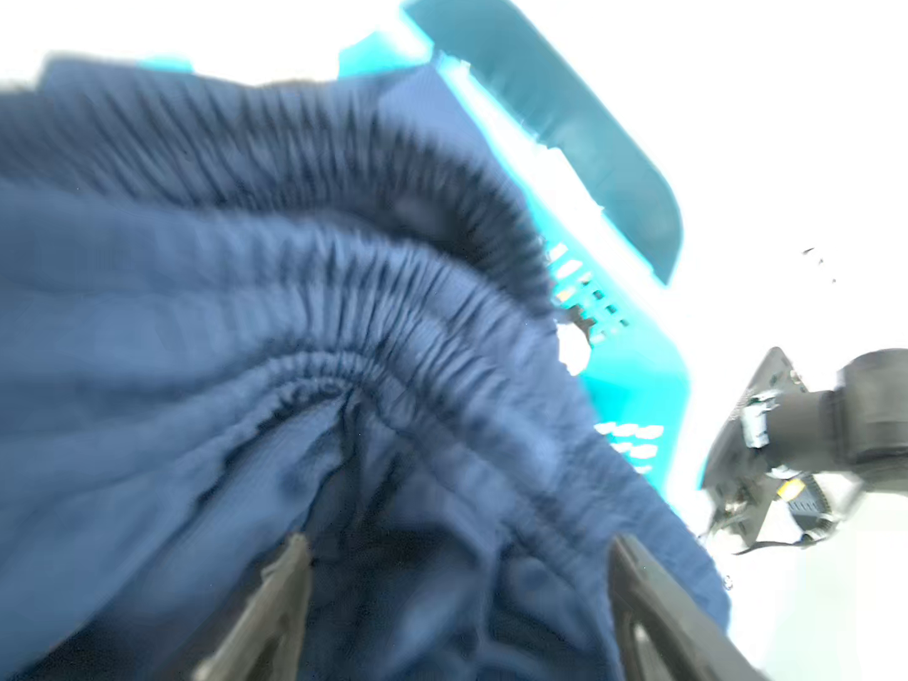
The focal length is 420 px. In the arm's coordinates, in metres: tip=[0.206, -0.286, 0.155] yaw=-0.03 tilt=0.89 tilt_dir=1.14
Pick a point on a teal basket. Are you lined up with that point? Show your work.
Teal basket: pixel (531, 115)
Spot straight below the gripper: (345, 504)
Gap right in the picture ≈ 0.123 m
Gap up in the picture ≈ 0.272 m
Picture right, in the arm's axes = (cos(yaw), sin(yaw)) = (cos(-0.03), sin(-0.03)) = (1.000, -0.030)
Picture up, in the arm's axes = (-sin(yaw), cos(yaw)) = (0.030, 1.000)
Move = gap right × picture right + gap up × picture up = 0.123 × (1.000, -0.030) + 0.272 × (0.030, 1.000) = (0.131, 0.268) m
New position = tip + move = (0.206, -0.286) + (0.131, 0.268) = (0.337, -0.018) m
Distance to move = √(0.131² + 0.268²) = 0.298 m
Lined up (within 0.02 m)? 0.298 ≥ 0.02, so no
